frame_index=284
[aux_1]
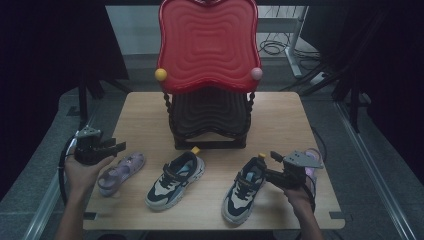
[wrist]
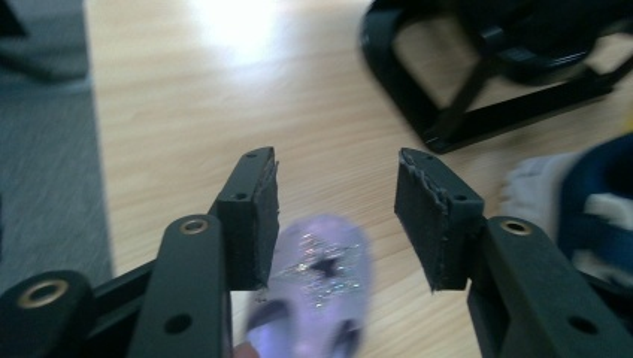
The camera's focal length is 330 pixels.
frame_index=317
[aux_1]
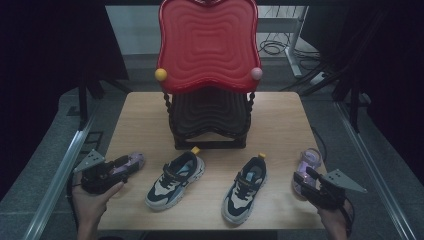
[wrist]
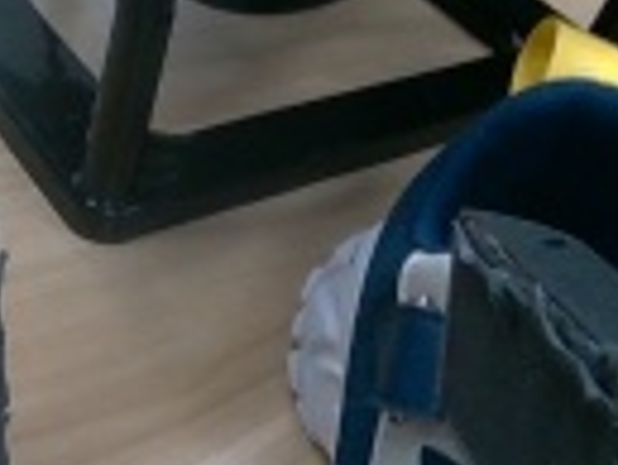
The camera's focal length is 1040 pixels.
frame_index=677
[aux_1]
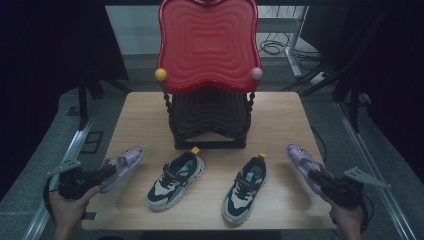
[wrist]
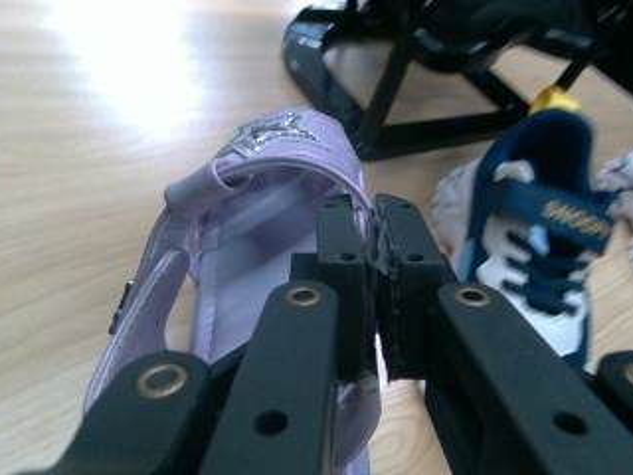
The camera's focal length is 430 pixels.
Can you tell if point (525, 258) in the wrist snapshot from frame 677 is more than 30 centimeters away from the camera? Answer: No
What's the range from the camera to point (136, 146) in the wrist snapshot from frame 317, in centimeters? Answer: About 30.3 centimeters
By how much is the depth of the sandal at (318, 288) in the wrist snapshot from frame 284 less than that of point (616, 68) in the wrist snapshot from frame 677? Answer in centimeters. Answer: 93.3 centimeters
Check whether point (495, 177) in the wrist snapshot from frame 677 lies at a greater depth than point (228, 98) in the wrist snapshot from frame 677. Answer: No
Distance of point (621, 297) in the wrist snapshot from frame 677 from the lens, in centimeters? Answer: About 32.1 centimeters
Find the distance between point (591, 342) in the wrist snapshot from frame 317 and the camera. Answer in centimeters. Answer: About 8.8 centimeters
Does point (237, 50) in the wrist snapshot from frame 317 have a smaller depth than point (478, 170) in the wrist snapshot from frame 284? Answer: No
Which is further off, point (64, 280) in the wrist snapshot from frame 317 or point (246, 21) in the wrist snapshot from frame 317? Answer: Point (246, 21) in the wrist snapshot from frame 317
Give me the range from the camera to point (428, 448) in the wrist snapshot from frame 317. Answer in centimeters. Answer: About 20.4 centimeters
